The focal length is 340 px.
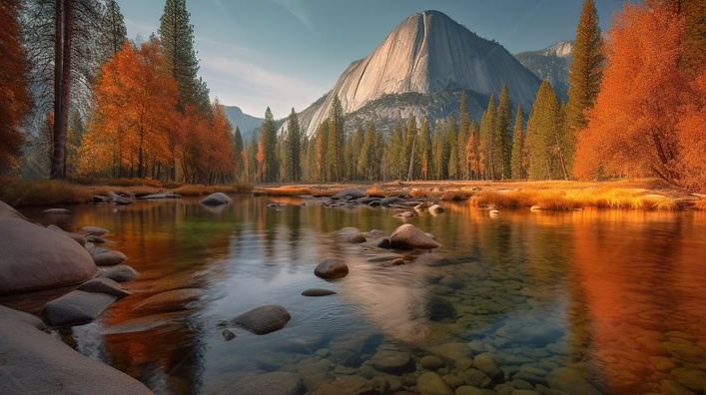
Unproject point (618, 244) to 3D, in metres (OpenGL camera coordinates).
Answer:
(7.20, -1.30, -9.17)

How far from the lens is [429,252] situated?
333 inches

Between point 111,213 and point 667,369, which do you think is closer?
point 667,369

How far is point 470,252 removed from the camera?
329 inches

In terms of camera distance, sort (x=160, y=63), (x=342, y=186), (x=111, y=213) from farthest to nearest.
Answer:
(x=342, y=186) > (x=160, y=63) > (x=111, y=213)

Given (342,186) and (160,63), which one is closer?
(160,63)

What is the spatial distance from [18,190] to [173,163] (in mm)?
26706

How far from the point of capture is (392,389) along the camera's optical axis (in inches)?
108

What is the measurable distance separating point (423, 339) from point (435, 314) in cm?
79

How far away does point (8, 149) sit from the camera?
21.7m

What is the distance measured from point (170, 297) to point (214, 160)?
137 ft

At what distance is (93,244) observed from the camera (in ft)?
27.1

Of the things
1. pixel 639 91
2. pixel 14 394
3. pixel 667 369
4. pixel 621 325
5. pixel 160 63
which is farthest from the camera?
pixel 160 63

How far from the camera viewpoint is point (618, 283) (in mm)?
5769

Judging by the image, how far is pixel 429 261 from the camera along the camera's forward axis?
748 cm

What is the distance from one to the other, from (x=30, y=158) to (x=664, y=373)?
10707 centimetres

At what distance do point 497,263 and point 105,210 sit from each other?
58.3 ft

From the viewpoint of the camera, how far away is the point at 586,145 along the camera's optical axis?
21.8 metres

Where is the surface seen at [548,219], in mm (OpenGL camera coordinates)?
(8640, -1012, -15000)

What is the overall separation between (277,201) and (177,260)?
71.0ft

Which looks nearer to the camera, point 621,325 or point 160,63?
point 621,325

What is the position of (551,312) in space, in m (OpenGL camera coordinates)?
(2.62, -1.52, -4.44)

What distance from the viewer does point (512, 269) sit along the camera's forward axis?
676cm
